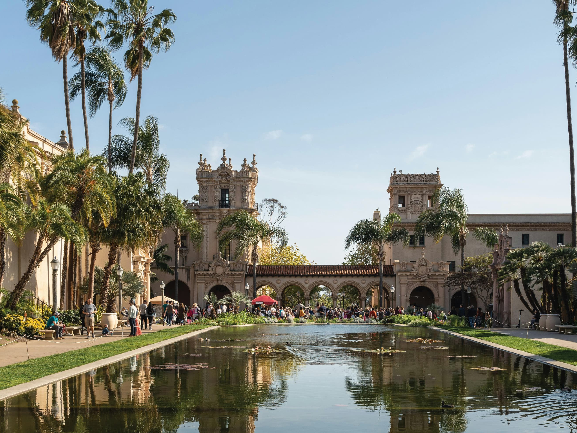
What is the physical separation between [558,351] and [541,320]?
13.0 m

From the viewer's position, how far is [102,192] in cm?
3046

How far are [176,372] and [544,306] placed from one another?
2526 centimetres

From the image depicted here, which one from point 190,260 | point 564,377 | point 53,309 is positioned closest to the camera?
point 564,377

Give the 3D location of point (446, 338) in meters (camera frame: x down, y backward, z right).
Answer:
(5.00, -27.94, 6.48)

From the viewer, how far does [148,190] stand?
34808mm

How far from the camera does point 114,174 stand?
35857 mm

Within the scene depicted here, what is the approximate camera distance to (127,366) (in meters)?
16.0

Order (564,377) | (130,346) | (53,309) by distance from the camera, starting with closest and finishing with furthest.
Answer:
(564,377) → (130,346) → (53,309)

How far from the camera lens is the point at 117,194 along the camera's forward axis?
3365 cm

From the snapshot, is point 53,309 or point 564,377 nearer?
point 564,377

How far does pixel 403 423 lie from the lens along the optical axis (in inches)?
358

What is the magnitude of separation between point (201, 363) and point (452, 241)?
4491 cm

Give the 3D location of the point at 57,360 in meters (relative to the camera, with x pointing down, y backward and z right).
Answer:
(3.52, -16.83, -5.64)

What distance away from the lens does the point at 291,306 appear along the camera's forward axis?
256 feet

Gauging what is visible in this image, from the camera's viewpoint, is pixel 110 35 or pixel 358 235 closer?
pixel 110 35

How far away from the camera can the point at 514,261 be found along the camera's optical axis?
113ft

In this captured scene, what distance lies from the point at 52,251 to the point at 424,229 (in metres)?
35.0

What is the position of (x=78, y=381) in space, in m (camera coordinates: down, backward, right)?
(3.16, -13.20, -4.02)

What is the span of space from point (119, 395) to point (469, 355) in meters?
11.1

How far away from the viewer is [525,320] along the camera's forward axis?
3602 centimetres

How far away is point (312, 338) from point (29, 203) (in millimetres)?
15177

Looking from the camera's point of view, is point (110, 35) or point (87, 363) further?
point (110, 35)
